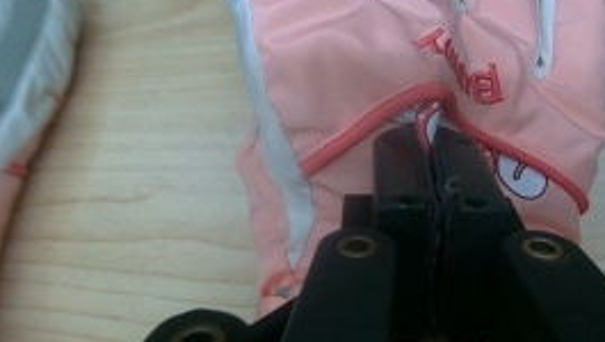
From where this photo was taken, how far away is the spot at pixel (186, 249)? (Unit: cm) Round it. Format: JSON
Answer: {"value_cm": 18}
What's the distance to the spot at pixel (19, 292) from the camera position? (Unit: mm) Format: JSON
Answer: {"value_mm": 191}
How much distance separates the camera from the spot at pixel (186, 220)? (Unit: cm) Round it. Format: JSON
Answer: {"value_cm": 19}
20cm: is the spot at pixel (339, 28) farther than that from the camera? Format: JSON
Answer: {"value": false}
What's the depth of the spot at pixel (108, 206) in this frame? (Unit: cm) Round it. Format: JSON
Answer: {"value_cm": 20}
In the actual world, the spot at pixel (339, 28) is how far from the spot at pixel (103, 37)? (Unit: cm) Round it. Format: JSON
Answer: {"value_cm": 15}
